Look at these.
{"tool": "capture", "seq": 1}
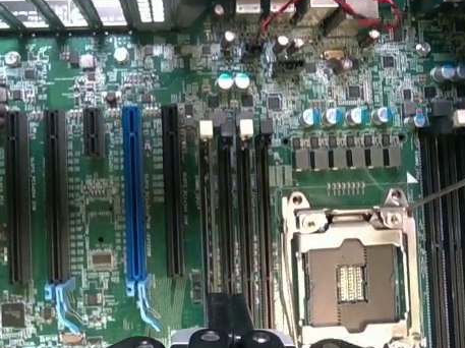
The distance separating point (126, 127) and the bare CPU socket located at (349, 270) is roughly 14.3 centimeters.
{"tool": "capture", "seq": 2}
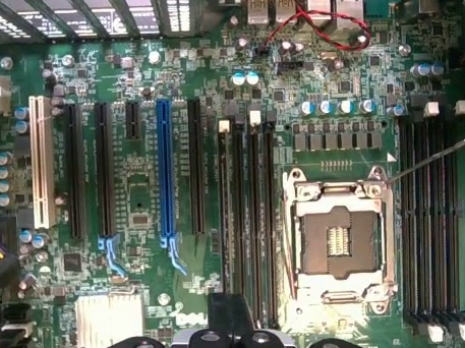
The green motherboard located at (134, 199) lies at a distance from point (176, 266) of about 5.3 centimeters.
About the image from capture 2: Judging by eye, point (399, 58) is 28.0 centimeters from the camera.
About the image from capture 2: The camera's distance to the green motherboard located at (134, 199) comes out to 26.9 centimeters.
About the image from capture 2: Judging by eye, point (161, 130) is 25.8 centimeters from the camera.
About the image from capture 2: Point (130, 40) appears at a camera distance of 26.1 centimeters.
